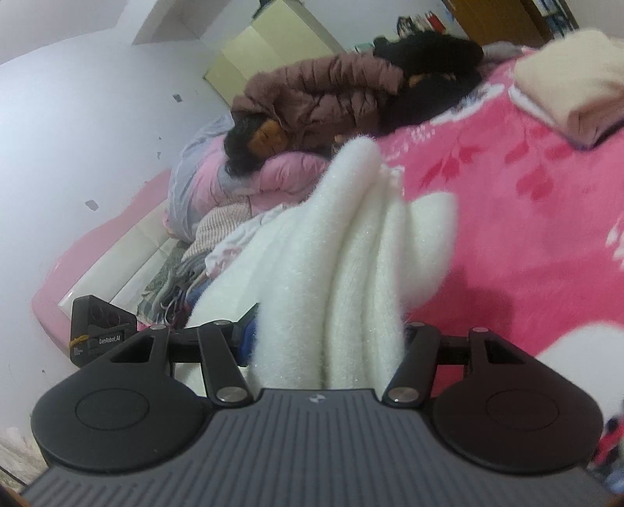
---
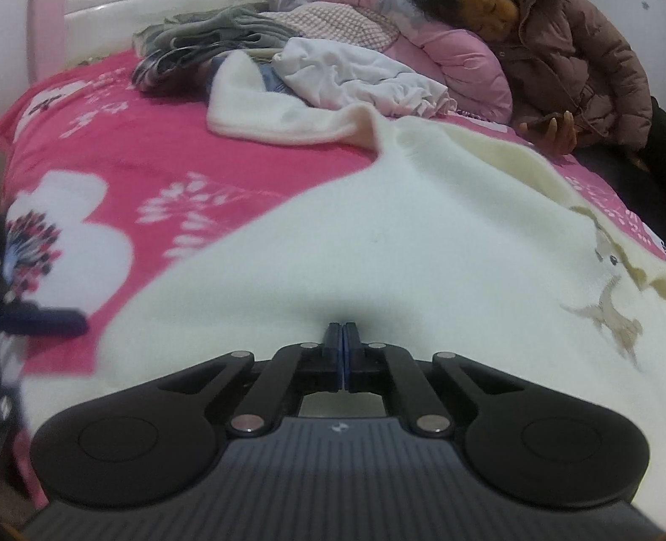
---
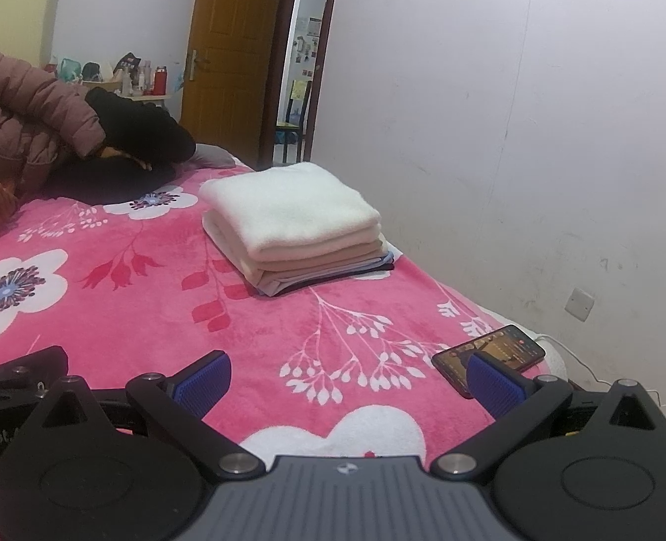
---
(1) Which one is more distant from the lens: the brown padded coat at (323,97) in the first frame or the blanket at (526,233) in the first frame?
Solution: brown padded coat
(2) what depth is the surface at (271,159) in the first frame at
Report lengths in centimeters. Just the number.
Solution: 95.3
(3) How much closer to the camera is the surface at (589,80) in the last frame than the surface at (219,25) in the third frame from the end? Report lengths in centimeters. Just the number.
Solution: 143.5
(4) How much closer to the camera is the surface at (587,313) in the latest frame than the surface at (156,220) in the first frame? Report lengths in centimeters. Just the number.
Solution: 51.0
